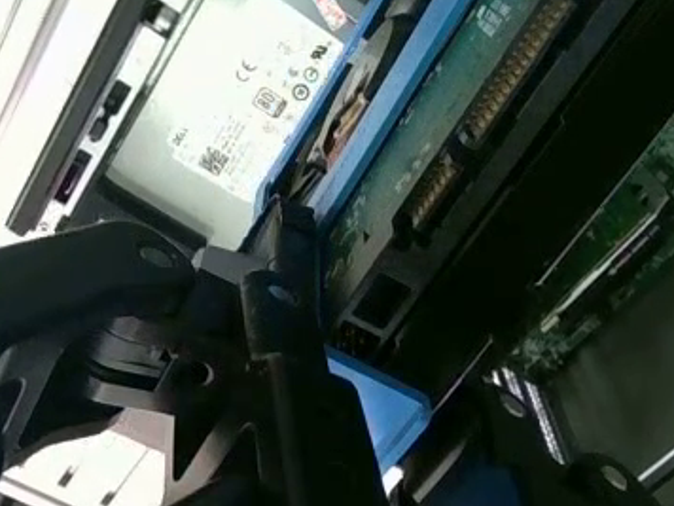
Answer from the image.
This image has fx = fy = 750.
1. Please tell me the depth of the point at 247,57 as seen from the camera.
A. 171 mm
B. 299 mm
B.
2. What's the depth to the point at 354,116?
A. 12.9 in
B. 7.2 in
B.
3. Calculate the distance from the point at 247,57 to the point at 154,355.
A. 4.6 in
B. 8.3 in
B.
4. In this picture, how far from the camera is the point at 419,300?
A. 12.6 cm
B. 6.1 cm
A.
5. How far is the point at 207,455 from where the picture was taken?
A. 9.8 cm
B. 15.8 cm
A.
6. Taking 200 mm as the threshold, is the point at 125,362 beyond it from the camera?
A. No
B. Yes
A.
